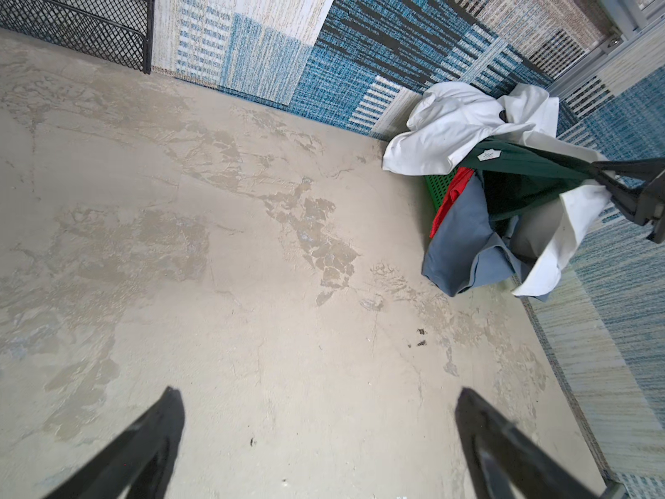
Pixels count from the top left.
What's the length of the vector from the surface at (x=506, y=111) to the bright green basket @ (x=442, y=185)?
7.4 in
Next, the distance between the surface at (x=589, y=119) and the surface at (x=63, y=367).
37.1 in
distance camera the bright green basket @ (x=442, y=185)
22.3 in
